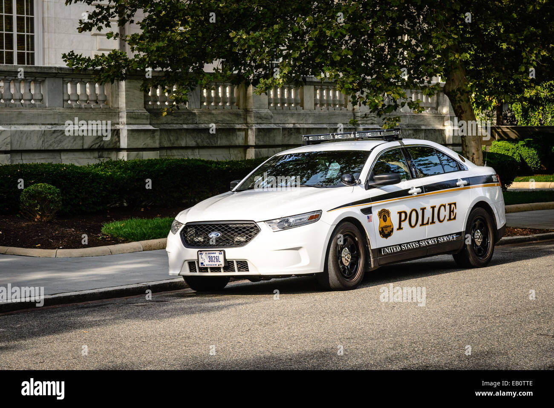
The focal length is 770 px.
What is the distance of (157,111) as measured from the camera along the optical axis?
19.0 m

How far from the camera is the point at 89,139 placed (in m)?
17.7

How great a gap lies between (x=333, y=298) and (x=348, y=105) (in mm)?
15326

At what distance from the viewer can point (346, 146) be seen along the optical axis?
1048 cm

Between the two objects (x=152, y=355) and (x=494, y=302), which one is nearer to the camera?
(x=152, y=355)

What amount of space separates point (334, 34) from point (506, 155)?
13.4m

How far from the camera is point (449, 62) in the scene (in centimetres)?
1364

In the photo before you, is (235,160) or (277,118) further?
(277,118)

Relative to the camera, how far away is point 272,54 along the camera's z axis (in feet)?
46.3

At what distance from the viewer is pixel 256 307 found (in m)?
8.51

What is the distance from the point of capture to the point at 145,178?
16.0 m

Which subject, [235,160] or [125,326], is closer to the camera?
[125,326]

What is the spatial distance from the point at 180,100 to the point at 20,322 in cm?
887

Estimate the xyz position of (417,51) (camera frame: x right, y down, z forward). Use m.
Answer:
(2.71, -2.93, 14.91)

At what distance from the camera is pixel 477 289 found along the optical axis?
9273 mm

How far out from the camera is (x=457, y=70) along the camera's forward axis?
14305 mm

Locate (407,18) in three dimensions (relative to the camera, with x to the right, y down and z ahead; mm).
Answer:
(2620, -3727, 15531)

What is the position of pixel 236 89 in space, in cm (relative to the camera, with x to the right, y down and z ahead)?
(-110, -308, 2089)

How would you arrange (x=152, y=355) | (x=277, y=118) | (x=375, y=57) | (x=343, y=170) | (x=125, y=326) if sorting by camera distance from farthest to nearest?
(x=277, y=118)
(x=375, y=57)
(x=343, y=170)
(x=125, y=326)
(x=152, y=355)

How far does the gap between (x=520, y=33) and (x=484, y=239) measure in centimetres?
510

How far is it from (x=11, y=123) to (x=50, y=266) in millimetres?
6299

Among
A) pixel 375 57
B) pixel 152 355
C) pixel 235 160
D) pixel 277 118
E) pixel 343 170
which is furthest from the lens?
pixel 277 118

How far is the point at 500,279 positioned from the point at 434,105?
1680cm
